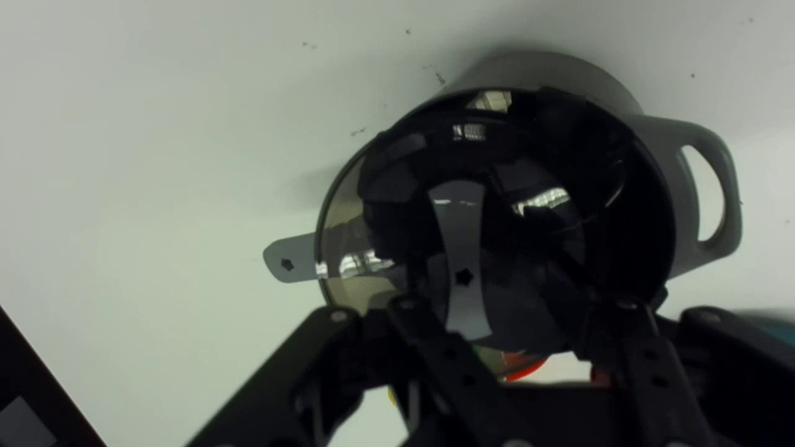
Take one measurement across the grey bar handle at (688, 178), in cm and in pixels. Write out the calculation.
Real size ≈ 5.0 cm
Edge pixels: (672, 120), (712, 260)
Size in pixels = √((712 - 672)² + (260 - 120)²) = 146 px
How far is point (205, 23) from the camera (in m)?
0.262
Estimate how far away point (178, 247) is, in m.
0.357
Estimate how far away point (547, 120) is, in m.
0.139
